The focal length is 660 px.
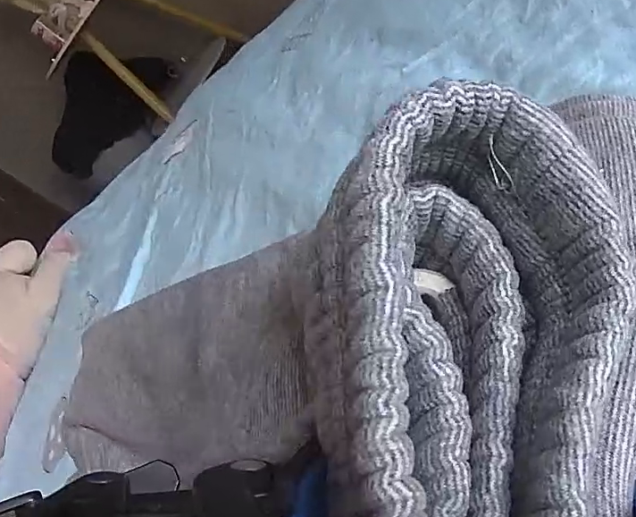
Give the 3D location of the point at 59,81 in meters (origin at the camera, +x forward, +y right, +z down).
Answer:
(2.324, -0.991, -0.646)

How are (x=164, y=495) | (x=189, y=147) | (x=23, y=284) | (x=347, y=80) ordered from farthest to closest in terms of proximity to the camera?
(x=23, y=284), (x=189, y=147), (x=347, y=80), (x=164, y=495)

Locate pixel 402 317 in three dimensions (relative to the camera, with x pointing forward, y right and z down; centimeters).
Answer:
(10.9, 1.4, 1.0)

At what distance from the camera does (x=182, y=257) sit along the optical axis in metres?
0.488

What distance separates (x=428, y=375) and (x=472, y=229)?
2.8 centimetres

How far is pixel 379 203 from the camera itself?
4.50 inches

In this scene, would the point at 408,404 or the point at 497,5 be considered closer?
the point at 408,404

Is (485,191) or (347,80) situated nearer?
(485,191)

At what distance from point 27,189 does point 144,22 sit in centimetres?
112.8

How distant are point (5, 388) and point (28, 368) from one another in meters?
0.043

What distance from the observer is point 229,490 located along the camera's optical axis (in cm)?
9.0

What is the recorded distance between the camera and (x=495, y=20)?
0.302 meters

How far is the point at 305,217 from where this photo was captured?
1.138 feet

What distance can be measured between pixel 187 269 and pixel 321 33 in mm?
199

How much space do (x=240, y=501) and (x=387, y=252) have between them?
0.048m

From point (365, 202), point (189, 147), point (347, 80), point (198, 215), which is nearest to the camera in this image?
point (365, 202)

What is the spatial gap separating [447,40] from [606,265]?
0.811 ft

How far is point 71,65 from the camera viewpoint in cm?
214.5

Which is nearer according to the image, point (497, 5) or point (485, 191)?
point (485, 191)

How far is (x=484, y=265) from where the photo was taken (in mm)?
115

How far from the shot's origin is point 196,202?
518 mm

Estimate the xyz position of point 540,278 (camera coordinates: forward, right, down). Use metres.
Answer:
(0.115, 0.040, 0.004)

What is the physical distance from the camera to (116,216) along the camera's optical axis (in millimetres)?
769
